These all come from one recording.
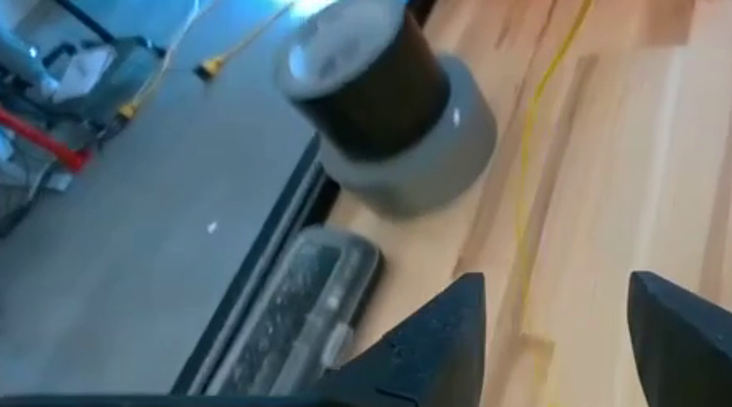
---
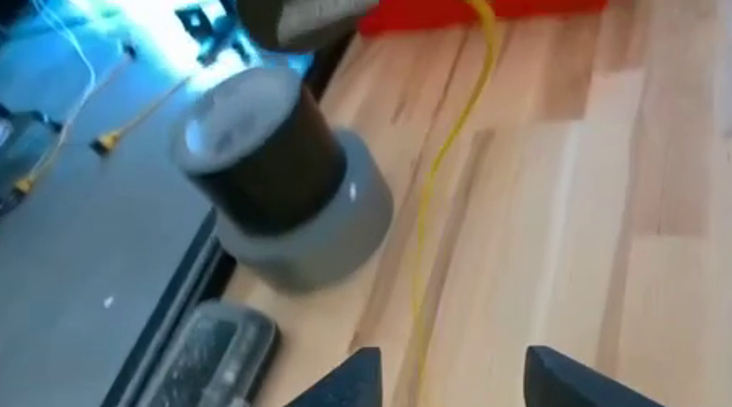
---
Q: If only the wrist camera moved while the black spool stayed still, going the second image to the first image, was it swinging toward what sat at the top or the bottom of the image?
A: the bottom
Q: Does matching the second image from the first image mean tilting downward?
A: no
